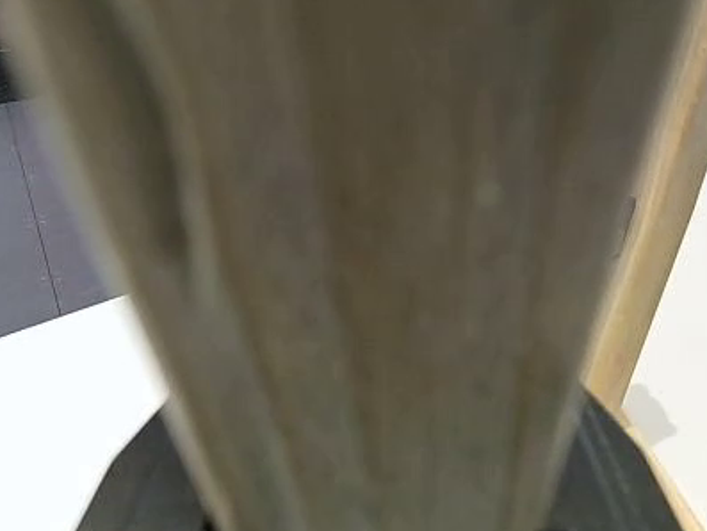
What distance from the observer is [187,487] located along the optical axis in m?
0.065

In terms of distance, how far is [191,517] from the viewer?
0.063 metres

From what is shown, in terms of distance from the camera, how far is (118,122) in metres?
0.048

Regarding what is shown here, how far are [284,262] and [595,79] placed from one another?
3.0 cm

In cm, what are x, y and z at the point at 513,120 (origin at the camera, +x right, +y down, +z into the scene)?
(1.3, -1.2, 4.4)

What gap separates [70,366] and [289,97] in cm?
35.2

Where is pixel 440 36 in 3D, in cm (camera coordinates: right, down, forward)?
(0.7, -1.8, 4.2)

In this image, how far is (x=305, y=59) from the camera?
0.043 m

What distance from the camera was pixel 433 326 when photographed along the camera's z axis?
4.9 centimetres

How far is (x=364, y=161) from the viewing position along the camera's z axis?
0.148 feet

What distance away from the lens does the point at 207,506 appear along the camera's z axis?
2.49 inches

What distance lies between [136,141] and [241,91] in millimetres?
11

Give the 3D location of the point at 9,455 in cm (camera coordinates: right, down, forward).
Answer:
(-17.6, 9.9, 29.7)

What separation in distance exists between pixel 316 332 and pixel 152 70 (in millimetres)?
25

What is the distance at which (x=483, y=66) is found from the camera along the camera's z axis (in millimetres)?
42

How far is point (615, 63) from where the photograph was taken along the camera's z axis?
0.138 feet
